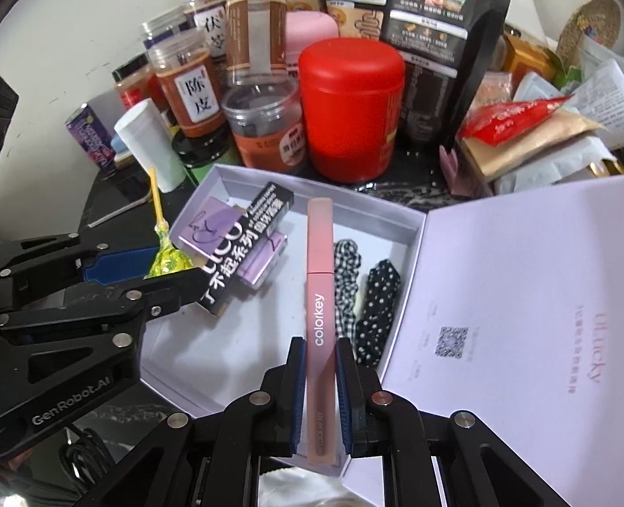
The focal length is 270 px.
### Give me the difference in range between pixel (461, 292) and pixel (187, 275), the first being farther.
25 millimeters.

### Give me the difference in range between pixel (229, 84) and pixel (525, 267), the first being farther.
103 millimeters.

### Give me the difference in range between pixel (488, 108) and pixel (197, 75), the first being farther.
43 millimeters.

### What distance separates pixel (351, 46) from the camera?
198 millimeters.

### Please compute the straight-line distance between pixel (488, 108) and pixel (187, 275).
359 millimeters.

